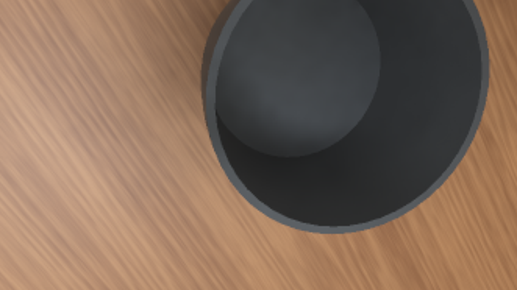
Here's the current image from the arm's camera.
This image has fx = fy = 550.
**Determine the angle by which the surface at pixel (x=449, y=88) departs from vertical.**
About 6°

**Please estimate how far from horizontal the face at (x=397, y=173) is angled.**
About 83°

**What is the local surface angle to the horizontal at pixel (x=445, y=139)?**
About 85°

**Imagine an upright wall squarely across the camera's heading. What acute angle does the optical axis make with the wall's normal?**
About 69°

